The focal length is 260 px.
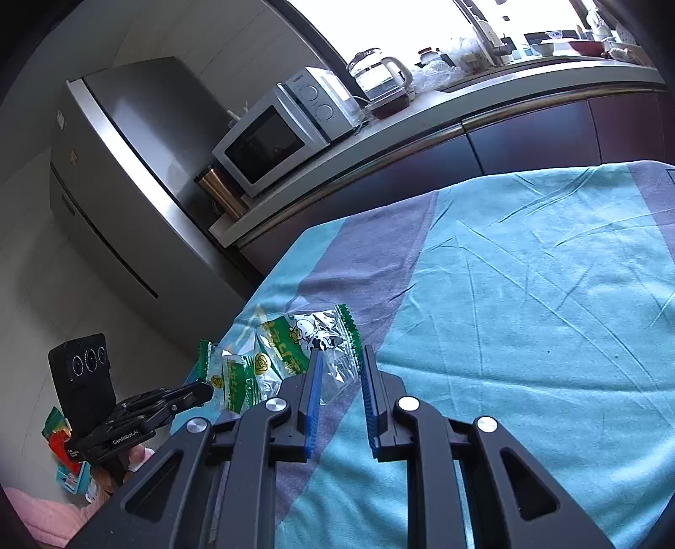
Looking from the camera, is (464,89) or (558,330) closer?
(558,330)

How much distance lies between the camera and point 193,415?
27.7 centimetres

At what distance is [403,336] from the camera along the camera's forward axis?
0.187 m

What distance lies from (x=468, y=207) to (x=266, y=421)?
26.4cm

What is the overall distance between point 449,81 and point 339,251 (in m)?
0.762

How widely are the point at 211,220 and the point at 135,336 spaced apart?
1.009 m

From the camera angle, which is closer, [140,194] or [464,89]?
[464,89]

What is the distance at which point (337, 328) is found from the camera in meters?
0.130

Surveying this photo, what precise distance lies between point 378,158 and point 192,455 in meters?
0.559

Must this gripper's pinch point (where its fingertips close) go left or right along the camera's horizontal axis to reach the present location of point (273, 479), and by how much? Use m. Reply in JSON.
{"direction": "left", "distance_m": 0.017}

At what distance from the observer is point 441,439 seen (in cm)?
5.5

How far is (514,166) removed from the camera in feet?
1.313

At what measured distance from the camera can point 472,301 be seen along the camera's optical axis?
0.556ft

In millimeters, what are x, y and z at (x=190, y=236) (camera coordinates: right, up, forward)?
(-457, 172, 689)

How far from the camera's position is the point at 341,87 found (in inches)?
27.32

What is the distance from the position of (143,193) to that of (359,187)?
2.060 feet

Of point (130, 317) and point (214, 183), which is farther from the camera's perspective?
point (130, 317)

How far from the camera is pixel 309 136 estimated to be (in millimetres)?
622

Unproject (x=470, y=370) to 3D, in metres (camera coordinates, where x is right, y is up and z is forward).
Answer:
(0.079, -0.047, 0.137)

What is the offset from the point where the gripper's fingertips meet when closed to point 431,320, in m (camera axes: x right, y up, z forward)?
(0.067, 0.016, 0.052)

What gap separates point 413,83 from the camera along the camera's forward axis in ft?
2.110

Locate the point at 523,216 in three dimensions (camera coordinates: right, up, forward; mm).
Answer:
(166, 69, 184)

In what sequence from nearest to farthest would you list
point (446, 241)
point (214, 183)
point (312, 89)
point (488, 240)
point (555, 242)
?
point (555, 242) < point (488, 240) < point (446, 241) < point (312, 89) < point (214, 183)

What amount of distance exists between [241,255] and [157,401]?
2.379ft

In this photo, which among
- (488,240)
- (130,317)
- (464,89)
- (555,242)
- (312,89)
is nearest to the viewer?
(555,242)

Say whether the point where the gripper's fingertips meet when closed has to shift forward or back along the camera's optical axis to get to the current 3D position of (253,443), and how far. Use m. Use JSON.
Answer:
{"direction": "back", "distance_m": 0.074}

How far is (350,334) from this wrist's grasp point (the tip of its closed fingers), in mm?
16
